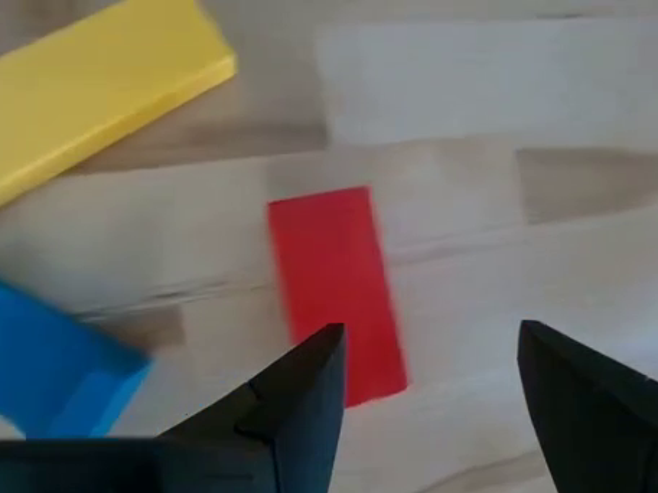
Would you be wrong to say the yellow block @ column 52, row 101 is in neither the centre nor the left of the picture?
[A] no
[B] yes
B
After the wrist spins the camera 360 degrees about its viewing axis, where does the yellow block @ column 52, row 101 appear, left or right?
[A] left
[B] right
A
Would pushing the red block @ column 323, row 235 away from the blue arch block @ column 19, row 361 send it rightward in this image?
[A] no
[B] yes
B
Rotating the picture 90 degrees counterclockwise, which would sit farther right, the yellow block @ column 52, row 101 or the red block @ column 323, row 235?
[A] the red block
[B] the yellow block
A
To slide the red block @ column 323, row 235 until it touches the blue arch block @ column 19, row 361, which way, left or right, must the red block @ column 323, row 235 be pushed as seen in the image?
[A] left
[B] right
A
If y grows downward from the top of the photo, does the blue arch block @ column 19, row 361 have a bigger y than the red block @ column 323, row 235?
[A] yes
[B] no
A
